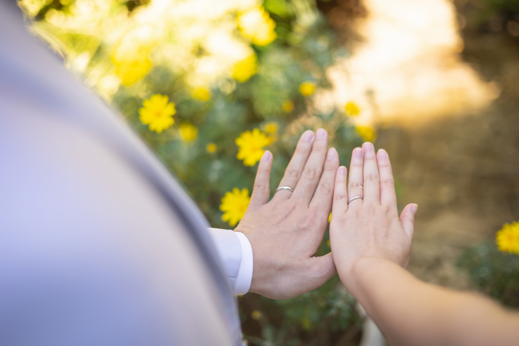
distance from the spot at pixel <350, 134> to the white shirt cuff at <244, 266> is roughly 0.314 m
In camera coordinates, the white shirt cuff at <244, 266> has a depth of 0.430 m.
The distance from the camera to the spot at pixel <350, 134> is 0.633 m.
Looking through the camera, the spot at pixel <89, 132> is about 0.215 m away.
The z-distance from the camera to the spot at pixel <103, 248> is 0.197 m.
Measured from the camera, the spot at pixel <118, 228> is 0.202 m away.
The distance of the spot at pixel <118, 228> from the spot at pixel <89, 132> is about 0.058 m.
